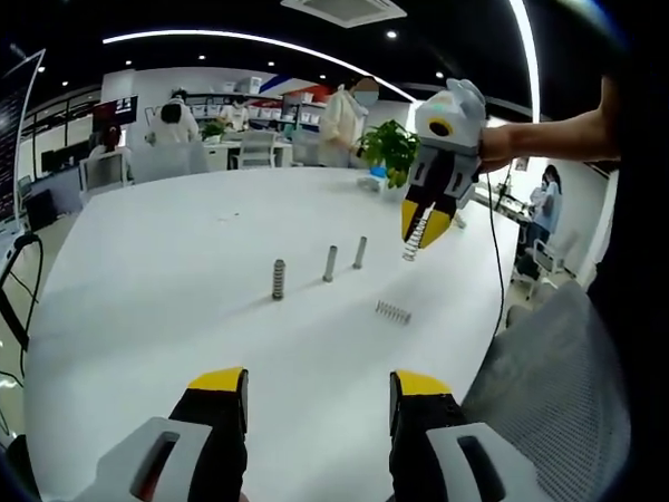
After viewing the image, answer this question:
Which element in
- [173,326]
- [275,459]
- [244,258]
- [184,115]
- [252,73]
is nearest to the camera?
[275,459]

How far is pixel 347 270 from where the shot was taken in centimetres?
40.8

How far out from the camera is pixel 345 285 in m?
0.370

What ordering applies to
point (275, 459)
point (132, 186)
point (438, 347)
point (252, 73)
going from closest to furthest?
point (275, 459), point (438, 347), point (132, 186), point (252, 73)

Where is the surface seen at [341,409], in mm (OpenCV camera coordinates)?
(9, 149, 186)

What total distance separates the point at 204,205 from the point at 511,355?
75.6cm

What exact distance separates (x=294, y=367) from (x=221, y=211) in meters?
0.478

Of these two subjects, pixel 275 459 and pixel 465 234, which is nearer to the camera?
pixel 275 459

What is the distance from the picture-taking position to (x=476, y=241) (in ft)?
2.369

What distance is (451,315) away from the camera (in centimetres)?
34.3

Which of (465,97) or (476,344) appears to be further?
(476,344)

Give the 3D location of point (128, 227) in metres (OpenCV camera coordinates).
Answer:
(-0.499, -0.068, 0.411)

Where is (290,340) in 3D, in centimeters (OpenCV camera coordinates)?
(-5.0, 10.3, 25.3)

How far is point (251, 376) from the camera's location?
201mm

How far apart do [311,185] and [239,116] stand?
404.6 cm

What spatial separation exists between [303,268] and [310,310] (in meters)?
0.101

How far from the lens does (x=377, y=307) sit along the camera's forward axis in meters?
0.332

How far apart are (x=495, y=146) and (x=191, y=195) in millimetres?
788

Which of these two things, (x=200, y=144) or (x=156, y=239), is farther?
(x=200, y=144)

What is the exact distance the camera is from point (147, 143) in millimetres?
1659

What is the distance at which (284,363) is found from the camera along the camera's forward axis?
224mm

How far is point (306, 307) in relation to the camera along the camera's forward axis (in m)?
0.308

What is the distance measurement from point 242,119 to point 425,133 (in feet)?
15.411
